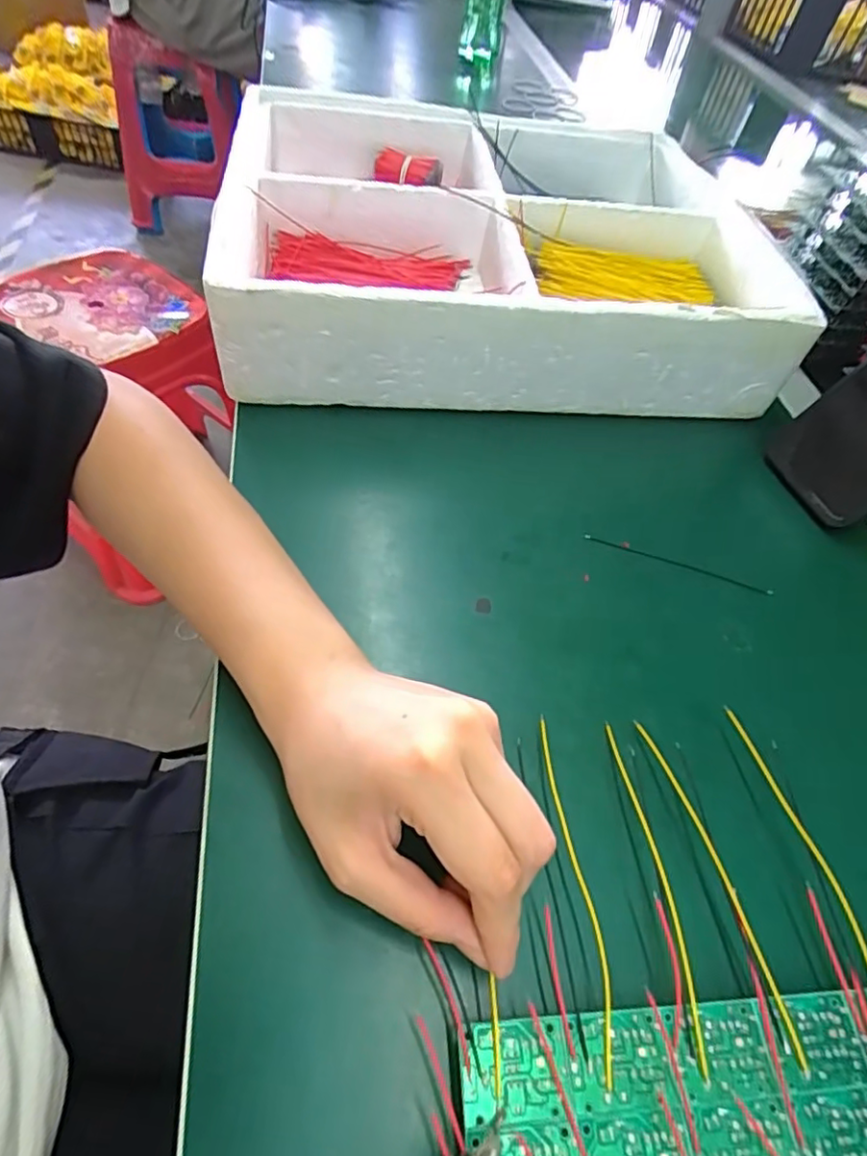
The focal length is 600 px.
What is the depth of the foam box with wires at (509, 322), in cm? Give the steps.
Edges: (202, 290), (819, 306)
True span ~ 48.1 cm
Span in the image = sqrt((819 - 202)**2 + (306 - 290)**2) = 617 px
Depth = focal length * true span / span in the image = 600 * 48.1 / 617 = 46.8 cm
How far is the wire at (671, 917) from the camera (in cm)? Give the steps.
Edges: (608, 723), (707, 1077)
True span ~ 14.6 cm
Span in the image = sqrt((707 - 608)**2 + (1077 - 723)**2) = 368 px
Depth = focal length * true span / span in the image = 600 * 14.6 / 368 = 23.8 cm
